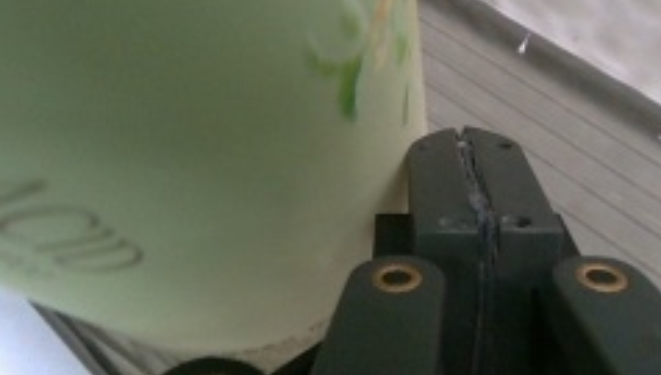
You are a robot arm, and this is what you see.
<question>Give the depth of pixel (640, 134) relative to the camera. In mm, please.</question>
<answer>approximately 179 mm</answer>
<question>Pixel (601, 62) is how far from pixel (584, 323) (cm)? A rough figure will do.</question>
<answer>approximately 15 cm</answer>
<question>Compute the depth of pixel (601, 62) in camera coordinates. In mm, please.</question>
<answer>approximately 188 mm</answer>
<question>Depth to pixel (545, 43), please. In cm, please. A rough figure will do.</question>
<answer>approximately 20 cm</answer>
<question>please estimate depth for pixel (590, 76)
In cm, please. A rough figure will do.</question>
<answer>approximately 19 cm</answer>
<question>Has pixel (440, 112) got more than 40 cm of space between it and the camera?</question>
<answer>no</answer>
